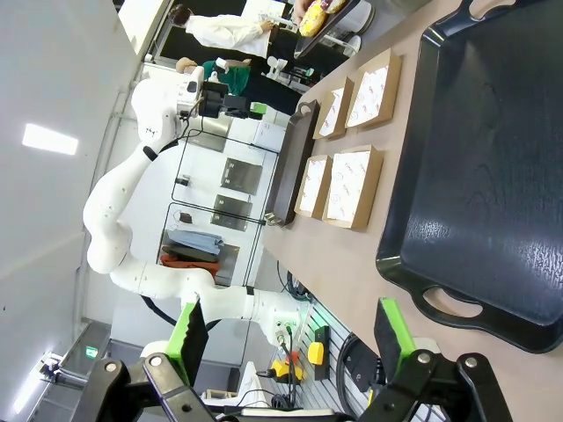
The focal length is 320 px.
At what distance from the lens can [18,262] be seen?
6.463ft

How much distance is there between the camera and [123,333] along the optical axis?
390.1 cm

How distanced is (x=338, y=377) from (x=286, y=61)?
247.5 centimetres

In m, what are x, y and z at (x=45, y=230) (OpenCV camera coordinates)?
(-2.262, 0.120, 2.410)

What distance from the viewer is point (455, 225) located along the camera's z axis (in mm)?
321

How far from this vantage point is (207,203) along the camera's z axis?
4081 millimetres

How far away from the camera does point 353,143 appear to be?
0.631 metres

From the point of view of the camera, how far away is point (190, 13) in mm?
2138

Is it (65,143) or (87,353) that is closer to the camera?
(65,143)

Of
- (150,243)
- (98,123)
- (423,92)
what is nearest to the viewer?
(423,92)

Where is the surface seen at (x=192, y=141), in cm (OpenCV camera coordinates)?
(-121.6, -99.0, 396.1)

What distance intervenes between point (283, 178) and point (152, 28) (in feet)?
12.459

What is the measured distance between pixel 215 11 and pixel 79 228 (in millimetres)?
3209

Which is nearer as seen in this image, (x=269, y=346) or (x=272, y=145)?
(x=269, y=346)

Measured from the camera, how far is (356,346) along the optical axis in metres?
0.664

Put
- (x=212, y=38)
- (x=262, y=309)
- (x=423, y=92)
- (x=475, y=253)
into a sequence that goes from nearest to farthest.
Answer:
(x=475, y=253) < (x=423, y=92) < (x=262, y=309) < (x=212, y=38)

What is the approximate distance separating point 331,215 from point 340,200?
4.0 cm

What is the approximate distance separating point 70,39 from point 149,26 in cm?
167.4

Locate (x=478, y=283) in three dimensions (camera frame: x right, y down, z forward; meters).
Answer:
(0.189, 0.065, 0.271)

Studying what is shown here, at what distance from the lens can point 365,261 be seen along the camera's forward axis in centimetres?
48.7

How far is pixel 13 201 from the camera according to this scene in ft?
5.883

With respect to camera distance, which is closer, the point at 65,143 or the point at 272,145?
the point at 65,143

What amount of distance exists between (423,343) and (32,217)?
301.4 centimetres
